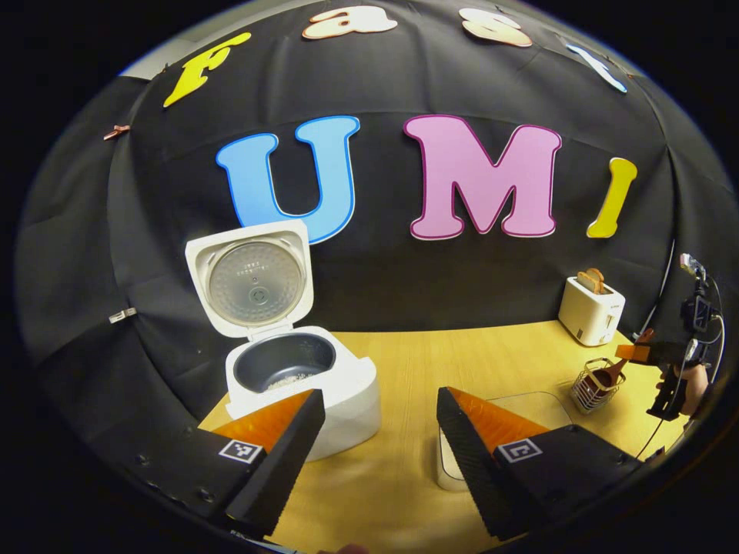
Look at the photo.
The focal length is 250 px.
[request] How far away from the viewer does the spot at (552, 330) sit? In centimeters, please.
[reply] 59.5
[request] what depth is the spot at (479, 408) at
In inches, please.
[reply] 4.1
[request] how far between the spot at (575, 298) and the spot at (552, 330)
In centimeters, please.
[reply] 14.8
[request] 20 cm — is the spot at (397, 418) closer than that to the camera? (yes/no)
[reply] no
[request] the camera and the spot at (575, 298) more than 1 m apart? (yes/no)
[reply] no
